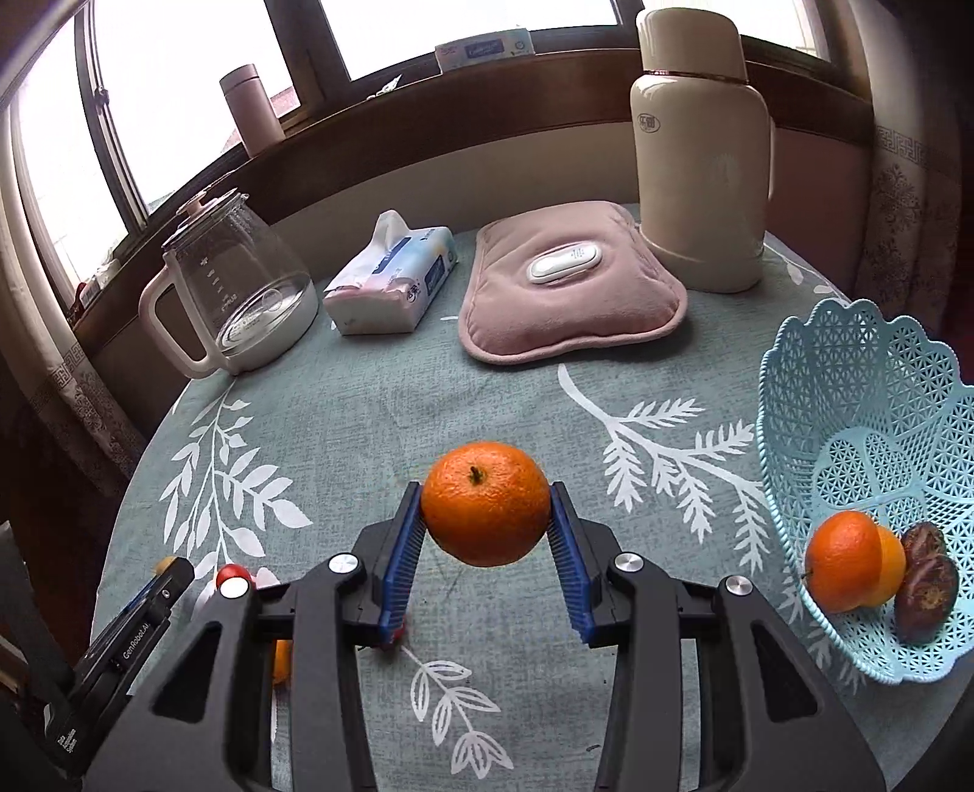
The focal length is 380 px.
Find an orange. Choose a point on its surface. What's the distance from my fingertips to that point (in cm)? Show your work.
Where the fingertips would meet: at (486, 502), depth ≈ 12.9 cm
Orange: at (485, 501), depth ≈ 9.9 cm
Forward = object depth - fingertip depth = 9.9 - 12.9 = -3.0 cm
Right of the fingertips ≈ 0.0 cm
Down from the fingertips ≈ -0.9 cm
Distance = √(forward² + right² + down²) = √((-3.0)² + 0.0² + (-0.9)²) = 3.1 cm
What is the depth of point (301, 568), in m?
0.189
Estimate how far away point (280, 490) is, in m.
0.233
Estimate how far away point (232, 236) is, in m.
0.299
